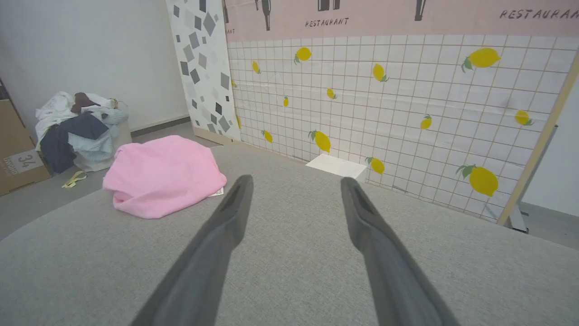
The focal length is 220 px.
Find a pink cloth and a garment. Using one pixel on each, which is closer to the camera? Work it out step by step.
Pink cloth: pixel (163, 175), depth ≈ 37.0 cm
Garment: pixel (59, 155), depth ≈ 116.1 cm
Compare the depths: 37.0 < 116.1
Closer: pink cloth
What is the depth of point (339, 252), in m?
0.261
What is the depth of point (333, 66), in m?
0.847
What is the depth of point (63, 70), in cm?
133.3
